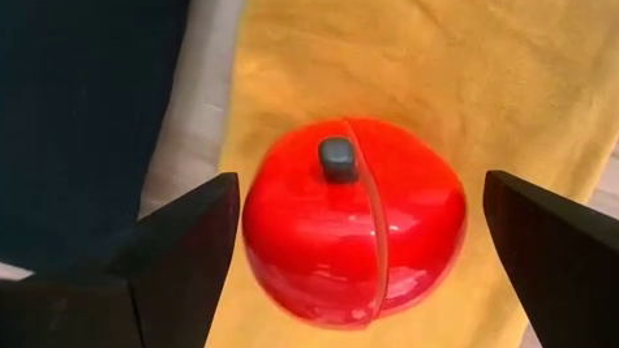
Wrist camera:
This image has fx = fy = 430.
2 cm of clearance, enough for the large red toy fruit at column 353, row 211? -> No.
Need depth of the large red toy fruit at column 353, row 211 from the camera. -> About 3.8 in.
